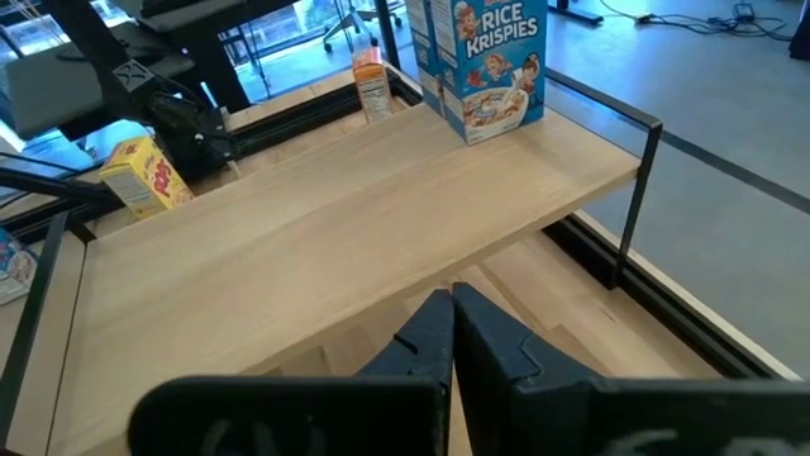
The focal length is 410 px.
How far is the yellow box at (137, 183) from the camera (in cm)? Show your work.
Actual size: about 7.5 cm
Edge pixels: (119, 197), (167, 162)
Size in the image = sqrt((167 - 119)^2 + (197 - 162)^2) = 59 px
Depth = focal length * actual size / size in the image = 410 * 7.5 / 59 = 52.1 cm
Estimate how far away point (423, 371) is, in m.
0.06
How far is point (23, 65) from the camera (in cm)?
117.7
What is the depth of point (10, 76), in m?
1.11
